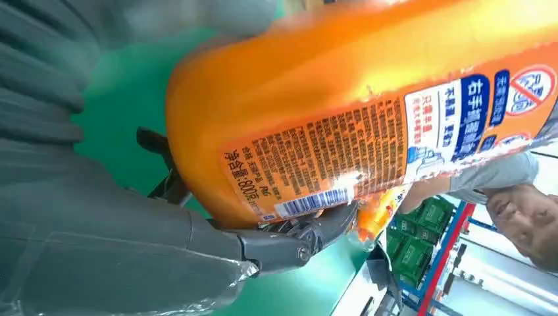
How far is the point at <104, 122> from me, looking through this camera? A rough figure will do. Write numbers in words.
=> Twenty-one centimetres
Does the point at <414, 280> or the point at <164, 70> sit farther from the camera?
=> The point at <414, 280>
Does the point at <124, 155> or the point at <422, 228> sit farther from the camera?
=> The point at <422, 228>
